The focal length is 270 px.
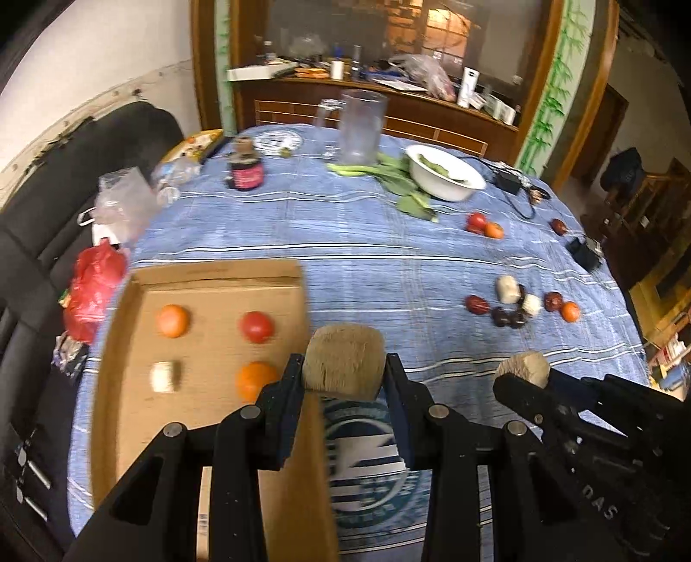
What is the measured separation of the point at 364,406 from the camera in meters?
0.219

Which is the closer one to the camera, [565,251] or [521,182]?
[565,251]

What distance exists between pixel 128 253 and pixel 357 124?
66.2 centimetres

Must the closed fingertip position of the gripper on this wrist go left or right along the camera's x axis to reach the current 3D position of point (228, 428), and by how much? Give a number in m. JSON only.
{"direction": "left", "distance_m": 0.035}

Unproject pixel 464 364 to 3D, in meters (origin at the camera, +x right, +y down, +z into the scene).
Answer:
(0.125, 0.076, 0.248)

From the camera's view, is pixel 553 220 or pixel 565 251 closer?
pixel 565 251

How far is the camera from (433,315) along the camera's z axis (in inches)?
11.10

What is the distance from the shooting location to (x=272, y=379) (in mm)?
201

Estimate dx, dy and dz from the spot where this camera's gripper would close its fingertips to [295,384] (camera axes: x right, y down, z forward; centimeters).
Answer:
(-1.9, 0.1, -3.4)

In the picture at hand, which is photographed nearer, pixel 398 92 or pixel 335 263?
pixel 335 263

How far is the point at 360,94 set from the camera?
368 mm

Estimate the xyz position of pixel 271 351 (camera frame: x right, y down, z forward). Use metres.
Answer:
(-0.068, 0.057, 0.239)

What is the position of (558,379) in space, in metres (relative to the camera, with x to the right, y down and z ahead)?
(0.129, 0.053, 0.115)

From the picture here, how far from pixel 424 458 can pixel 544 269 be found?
409 millimetres

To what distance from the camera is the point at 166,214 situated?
0.339 m

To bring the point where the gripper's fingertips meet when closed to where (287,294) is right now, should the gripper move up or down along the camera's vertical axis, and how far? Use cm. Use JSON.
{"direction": "up", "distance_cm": 3.1}

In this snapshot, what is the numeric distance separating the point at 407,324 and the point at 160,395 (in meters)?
0.262

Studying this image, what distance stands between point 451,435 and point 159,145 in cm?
131.0

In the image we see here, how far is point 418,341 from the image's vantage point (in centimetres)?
26.1

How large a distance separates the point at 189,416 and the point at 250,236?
0.209m

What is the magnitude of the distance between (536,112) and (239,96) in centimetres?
125.2

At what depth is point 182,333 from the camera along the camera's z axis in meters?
0.226

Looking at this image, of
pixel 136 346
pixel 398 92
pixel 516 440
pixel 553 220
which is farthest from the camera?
pixel 398 92

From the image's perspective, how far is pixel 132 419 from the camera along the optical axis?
17.1cm

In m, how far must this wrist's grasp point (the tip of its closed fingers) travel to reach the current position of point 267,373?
0.099

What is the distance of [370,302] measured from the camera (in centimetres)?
28.7

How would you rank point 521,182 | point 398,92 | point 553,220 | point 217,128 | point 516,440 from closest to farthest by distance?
point 516,440 → point 553,220 → point 521,182 → point 398,92 → point 217,128
